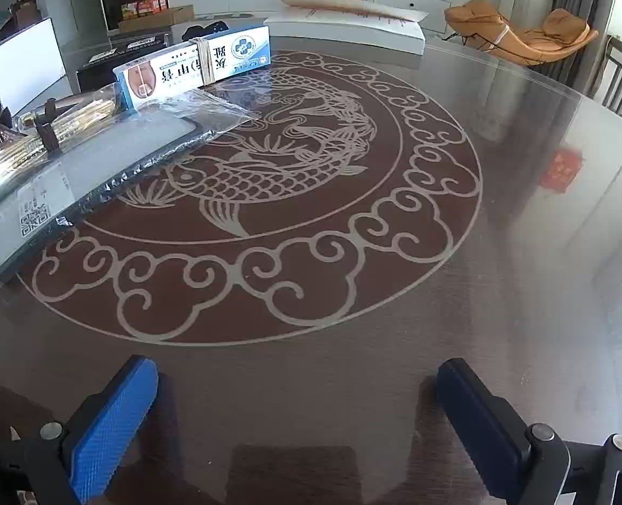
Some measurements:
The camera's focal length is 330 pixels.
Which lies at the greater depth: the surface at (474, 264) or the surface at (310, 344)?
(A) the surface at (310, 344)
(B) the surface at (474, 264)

(B)

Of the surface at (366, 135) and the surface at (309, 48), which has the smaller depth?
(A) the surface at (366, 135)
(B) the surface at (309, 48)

(A)

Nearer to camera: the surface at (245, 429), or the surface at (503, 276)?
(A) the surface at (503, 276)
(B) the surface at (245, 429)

(B)

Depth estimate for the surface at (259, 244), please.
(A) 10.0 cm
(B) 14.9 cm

(B)

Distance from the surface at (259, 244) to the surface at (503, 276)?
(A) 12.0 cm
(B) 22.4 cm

(A)

